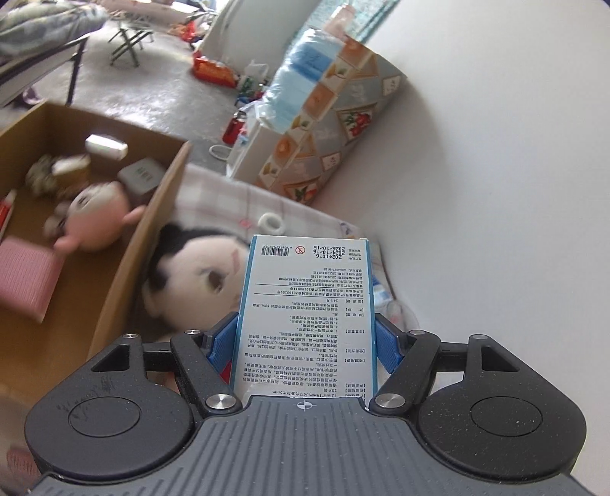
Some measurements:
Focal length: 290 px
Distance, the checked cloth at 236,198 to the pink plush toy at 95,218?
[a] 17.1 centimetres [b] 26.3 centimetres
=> b
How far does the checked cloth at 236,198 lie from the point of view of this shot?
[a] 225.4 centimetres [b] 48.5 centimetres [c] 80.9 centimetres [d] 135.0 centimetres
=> b
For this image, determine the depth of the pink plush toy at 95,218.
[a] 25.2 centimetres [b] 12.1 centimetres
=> a
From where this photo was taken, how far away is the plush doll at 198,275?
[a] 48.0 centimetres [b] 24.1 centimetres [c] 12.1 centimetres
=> b
